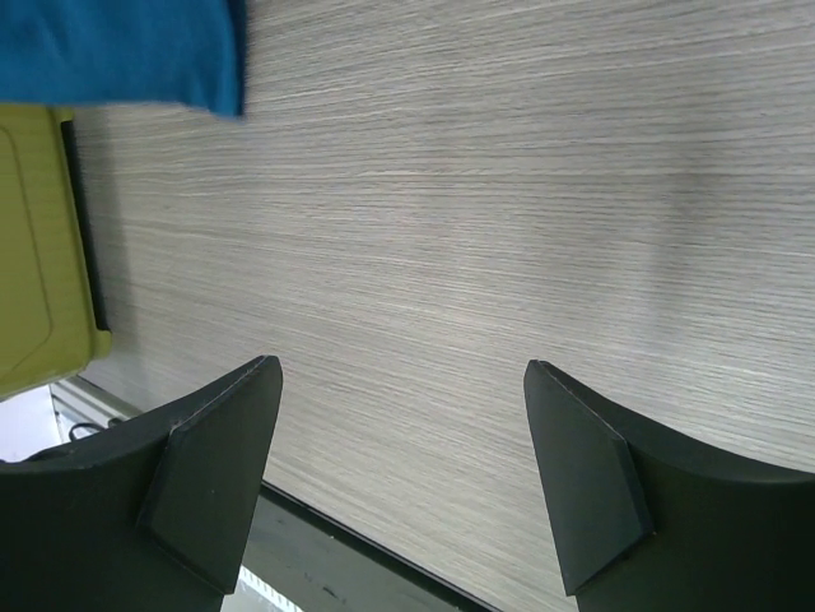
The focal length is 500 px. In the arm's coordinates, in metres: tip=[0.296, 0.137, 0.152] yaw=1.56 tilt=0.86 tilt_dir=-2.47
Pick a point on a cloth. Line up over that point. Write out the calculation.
Cloth: at (69, 51)
Where the gripper would land: (561, 289)
Error right in the picture ≈ -0.376 m
Error up in the picture ≈ 0.149 m
Picture right, in the arm's axes = (cos(yaw), sin(yaw)) = (cos(1.56), sin(1.56)) = (0.011, 1.000)
Picture up, in the arm's axes = (-sin(yaw), cos(yaw)) = (-1.000, 0.011)
Move = error right × picture right + error up × picture up = -0.376 × (0.011, 1.000) + 0.149 × (-1.000, 0.011) = (-0.153, -0.374) m
Target = tip + move = (0.296, 0.137) + (-0.153, -0.374) = (0.143, -0.237) m
Distance to move = √((-0.153)² + (-0.374)²) = 0.404 m
Lined up before the move (within 0.02 m)? 0.404 ≥ 0.02, so no
